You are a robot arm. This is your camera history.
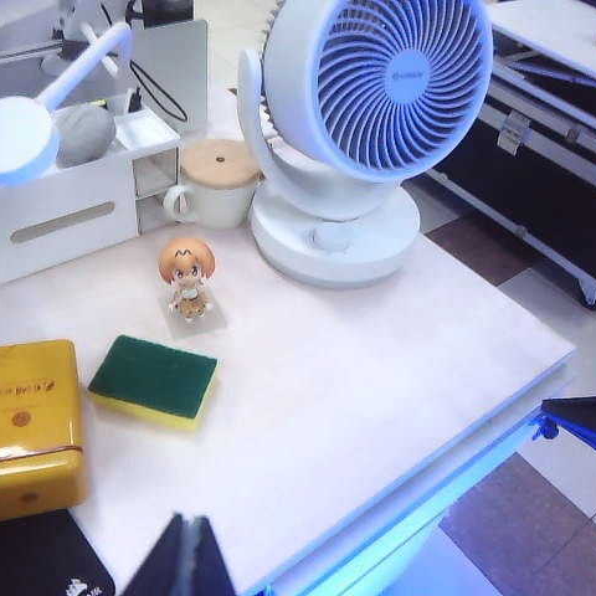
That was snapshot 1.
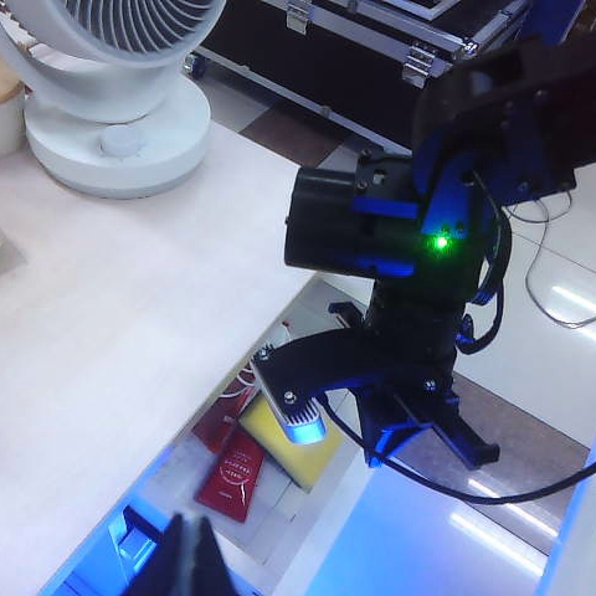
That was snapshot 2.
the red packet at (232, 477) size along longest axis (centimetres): 8.1
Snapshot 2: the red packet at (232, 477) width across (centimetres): 4.5
